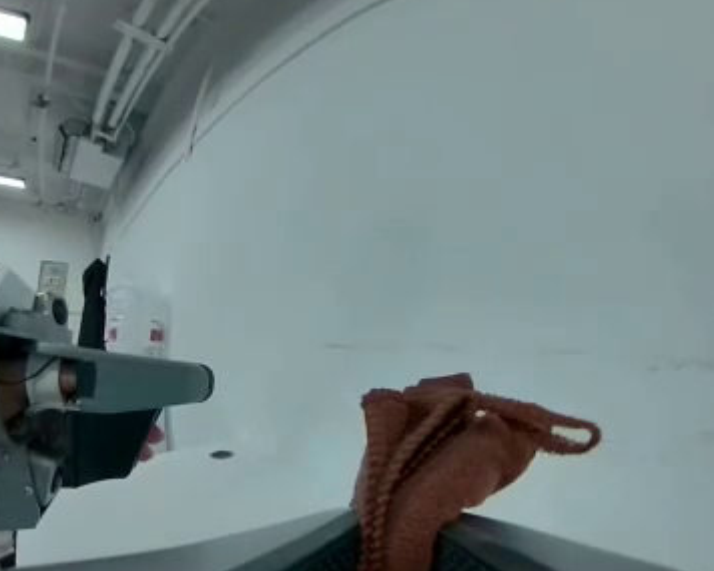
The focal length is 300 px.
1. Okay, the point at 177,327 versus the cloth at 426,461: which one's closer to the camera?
cloth at 426,461
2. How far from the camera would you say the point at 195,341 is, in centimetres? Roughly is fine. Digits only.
118
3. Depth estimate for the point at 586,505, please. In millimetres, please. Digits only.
284
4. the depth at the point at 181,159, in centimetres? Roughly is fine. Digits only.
184
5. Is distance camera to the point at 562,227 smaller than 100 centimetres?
yep
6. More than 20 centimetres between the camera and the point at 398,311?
yep
